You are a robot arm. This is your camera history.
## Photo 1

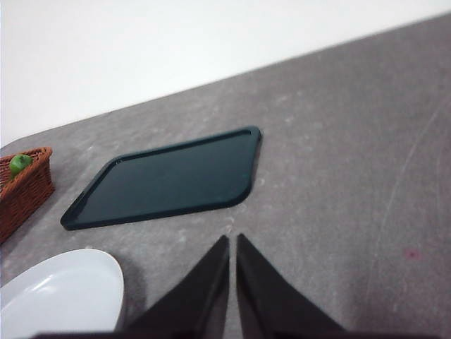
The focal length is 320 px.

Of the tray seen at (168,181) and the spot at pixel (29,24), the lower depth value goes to the tray seen at (168,181).
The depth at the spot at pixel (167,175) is 436 mm.
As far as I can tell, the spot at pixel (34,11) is 714 mm from the camera.
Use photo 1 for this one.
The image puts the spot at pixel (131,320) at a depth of 264 mm.
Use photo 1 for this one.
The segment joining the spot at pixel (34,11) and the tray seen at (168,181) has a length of 593 mm.
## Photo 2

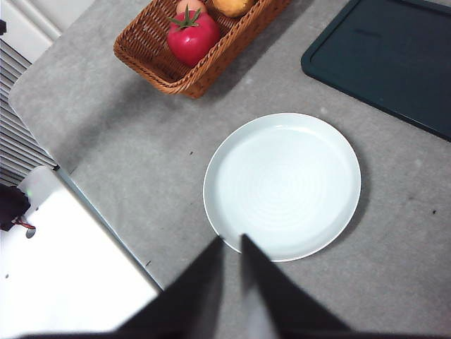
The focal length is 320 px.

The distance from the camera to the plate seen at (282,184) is 383 mm.
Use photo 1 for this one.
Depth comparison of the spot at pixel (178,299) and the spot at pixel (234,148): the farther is the spot at pixel (234,148).
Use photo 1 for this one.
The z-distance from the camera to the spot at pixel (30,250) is 408 mm.
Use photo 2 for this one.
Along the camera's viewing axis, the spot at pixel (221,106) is 470 mm out.
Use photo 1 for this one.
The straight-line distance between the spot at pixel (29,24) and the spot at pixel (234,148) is 633 mm.
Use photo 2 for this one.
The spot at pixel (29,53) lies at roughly 1360 mm from the camera.
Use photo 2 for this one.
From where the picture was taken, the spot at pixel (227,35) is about 437 mm away.
